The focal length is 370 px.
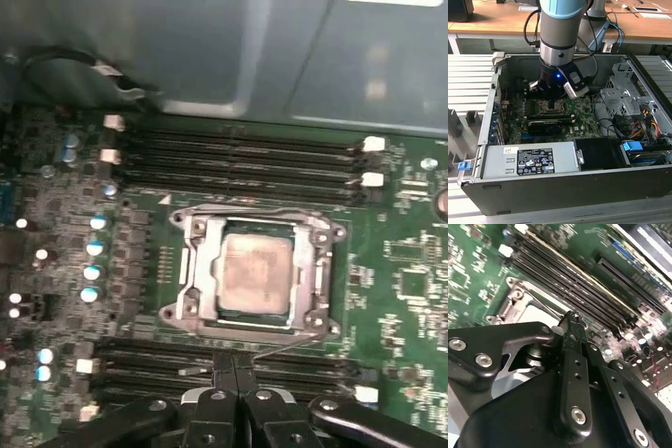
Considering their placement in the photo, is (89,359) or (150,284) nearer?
(89,359)

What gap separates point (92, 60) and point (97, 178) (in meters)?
0.068

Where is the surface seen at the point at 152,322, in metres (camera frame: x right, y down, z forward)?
(-0.041, 0.056, 0.210)

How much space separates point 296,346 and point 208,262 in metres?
0.069

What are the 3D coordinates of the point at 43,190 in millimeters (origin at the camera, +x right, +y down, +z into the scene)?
(-109, -20, 218)

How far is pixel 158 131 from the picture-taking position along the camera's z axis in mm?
221

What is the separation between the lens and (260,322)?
21.0 centimetres

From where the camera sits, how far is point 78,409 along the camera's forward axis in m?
0.202

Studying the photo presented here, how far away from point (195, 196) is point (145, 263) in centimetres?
4.9

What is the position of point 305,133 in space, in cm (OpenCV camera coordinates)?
(4.9, -5.5, 22.6)

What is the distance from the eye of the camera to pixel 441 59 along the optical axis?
6.11 inches

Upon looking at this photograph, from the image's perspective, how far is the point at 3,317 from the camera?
0.206 meters

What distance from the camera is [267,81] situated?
0.183 meters

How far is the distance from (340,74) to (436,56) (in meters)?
0.038

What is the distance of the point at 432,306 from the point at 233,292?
4.55 inches

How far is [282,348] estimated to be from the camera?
0.686 ft

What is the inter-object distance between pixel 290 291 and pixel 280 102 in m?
0.104

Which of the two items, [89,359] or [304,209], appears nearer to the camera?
[89,359]

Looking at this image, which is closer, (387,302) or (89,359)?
(89,359)

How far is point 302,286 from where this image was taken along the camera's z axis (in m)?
0.208

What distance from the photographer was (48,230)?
215mm
